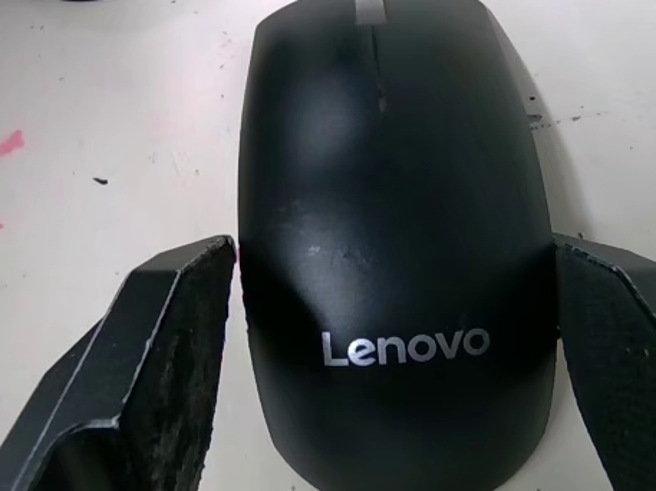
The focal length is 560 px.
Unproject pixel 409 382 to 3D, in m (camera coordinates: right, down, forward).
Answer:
(0.013, 0.021, 0.089)

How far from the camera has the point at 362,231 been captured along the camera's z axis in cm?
9.4

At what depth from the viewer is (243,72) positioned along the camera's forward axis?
0.479 ft

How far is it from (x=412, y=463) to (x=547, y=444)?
29mm

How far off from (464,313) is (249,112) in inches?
2.60

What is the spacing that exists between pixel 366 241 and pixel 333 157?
0.063ft

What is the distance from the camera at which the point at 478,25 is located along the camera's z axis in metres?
0.127

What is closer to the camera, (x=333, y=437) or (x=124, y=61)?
(x=333, y=437)

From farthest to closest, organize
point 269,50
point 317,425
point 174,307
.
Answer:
point 269,50, point 317,425, point 174,307

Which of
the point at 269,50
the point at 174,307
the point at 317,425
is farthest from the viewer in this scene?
the point at 269,50

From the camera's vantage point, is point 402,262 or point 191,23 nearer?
point 402,262

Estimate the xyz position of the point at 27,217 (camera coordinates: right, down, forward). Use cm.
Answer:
(-7.2, -0.7, 13.5)

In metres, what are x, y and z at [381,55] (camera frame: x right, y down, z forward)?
(0.011, -0.039, 0.112)

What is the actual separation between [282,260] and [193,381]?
0.091 ft

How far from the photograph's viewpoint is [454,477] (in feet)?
0.307

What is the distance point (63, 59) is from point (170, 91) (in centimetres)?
3.5

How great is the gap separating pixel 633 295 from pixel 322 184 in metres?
0.053

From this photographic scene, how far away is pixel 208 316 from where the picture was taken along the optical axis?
90mm

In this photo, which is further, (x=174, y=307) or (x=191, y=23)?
(x=191, y=23)

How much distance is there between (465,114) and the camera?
10.4cm

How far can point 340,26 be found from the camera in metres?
0.119

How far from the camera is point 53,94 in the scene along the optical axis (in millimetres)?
149

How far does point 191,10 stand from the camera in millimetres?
157
